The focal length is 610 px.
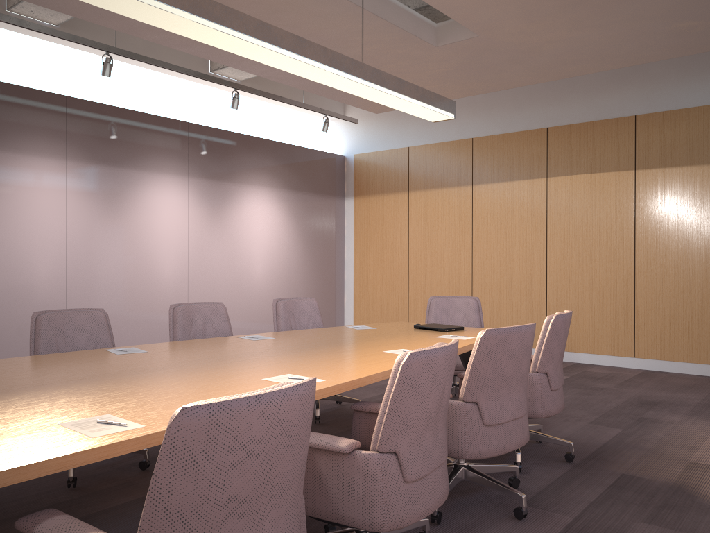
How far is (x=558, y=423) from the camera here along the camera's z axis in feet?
15.9

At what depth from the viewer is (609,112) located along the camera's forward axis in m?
7.57

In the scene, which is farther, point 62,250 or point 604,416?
point 62,250

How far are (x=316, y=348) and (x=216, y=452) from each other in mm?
2275

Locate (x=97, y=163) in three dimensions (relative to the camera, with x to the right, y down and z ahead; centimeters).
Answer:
(-287, -115, 685)

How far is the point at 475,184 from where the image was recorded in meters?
8.71

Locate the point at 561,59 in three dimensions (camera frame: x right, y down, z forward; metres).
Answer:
(1.86, -1.86, 5.53)

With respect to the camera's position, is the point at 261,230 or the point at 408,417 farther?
the point at 261,230

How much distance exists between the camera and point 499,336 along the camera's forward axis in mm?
2920

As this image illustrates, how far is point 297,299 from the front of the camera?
538 centimetres

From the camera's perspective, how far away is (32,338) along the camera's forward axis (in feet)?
12.4

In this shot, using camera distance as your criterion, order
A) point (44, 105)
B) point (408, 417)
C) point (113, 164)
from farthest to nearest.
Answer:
point (113, 164) → point (44, 105) → point (408, 417)

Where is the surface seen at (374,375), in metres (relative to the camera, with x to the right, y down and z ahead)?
(0.09, 0.50, 2.80)

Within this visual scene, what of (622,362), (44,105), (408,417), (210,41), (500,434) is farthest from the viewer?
(622,362)

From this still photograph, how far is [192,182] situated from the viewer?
309 inches

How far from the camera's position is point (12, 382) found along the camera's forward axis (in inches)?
102

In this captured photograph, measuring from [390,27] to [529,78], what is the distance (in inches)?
77.4

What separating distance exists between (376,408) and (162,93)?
6.42m

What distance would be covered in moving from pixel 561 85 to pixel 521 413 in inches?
237

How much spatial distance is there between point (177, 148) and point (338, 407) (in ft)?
13.5

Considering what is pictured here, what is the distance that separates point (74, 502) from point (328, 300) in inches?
268

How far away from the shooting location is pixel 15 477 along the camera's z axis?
151cm

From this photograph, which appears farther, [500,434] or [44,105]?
[44,105]
